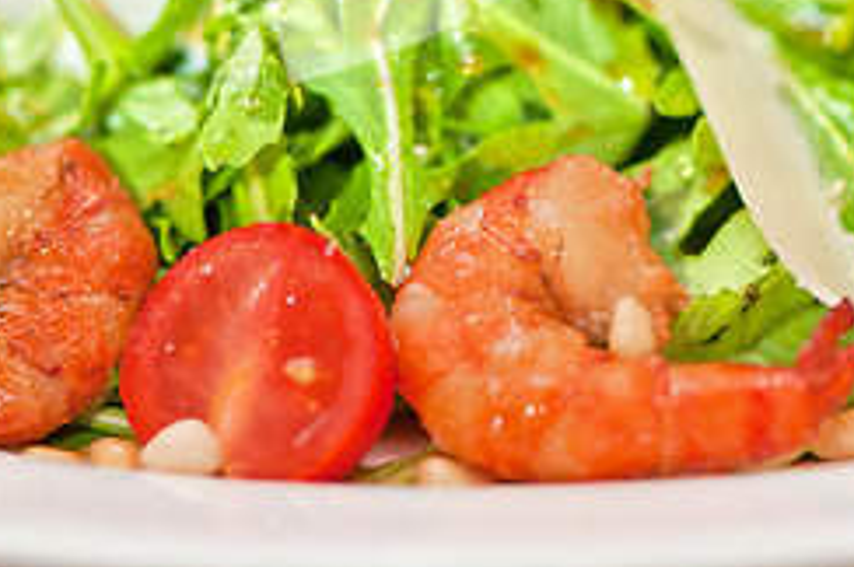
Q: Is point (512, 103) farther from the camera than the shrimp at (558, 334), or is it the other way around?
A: Point (512, 103).
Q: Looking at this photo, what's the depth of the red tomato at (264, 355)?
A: About 32.7 cm.
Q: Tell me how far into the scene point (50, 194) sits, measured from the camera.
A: About 35.3 cm.
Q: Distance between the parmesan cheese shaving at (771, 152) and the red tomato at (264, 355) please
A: About 6.8 cm.
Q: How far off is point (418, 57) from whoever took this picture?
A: About 37.2 cm.
